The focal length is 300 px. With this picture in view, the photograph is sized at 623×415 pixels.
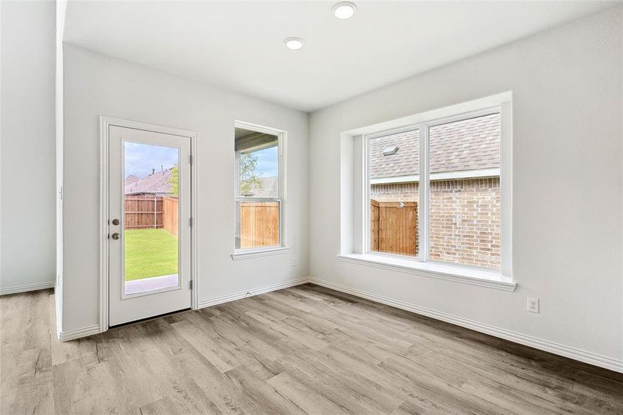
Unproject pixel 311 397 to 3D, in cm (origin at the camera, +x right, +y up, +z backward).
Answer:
(0, -119, -191)

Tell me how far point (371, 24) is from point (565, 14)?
144 cm

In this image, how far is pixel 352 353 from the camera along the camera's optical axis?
97.0 inches

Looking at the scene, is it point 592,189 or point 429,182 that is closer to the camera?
point 592,189

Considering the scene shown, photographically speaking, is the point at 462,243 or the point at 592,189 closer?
the point at 592,189

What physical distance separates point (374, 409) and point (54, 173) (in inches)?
213

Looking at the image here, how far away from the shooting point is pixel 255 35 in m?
2.54

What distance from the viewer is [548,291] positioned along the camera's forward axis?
2.49m

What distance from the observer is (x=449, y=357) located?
239 centimetres

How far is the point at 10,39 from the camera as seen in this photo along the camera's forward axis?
4004mm

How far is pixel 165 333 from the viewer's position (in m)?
2.84

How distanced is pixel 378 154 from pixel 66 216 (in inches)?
138

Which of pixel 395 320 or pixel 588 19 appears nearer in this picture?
pixel 588 19

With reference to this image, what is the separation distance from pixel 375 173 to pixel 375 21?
2.12 metres

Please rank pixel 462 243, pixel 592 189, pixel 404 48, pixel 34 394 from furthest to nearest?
pixel 462 243, pixel 404 48, pixel 592 189, pixel 34 394

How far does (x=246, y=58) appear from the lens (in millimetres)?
2939

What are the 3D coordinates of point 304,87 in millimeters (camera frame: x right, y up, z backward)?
(-84, 1451, -3682)

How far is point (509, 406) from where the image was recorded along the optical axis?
181cm

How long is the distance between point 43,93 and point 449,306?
6098mm

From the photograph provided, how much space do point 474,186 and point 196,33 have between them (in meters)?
2.98

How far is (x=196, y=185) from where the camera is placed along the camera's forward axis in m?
3.46

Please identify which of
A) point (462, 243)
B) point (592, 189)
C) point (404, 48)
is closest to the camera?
point (592, 189)

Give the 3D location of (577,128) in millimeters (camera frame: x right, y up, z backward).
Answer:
(2054, 606, -2350)
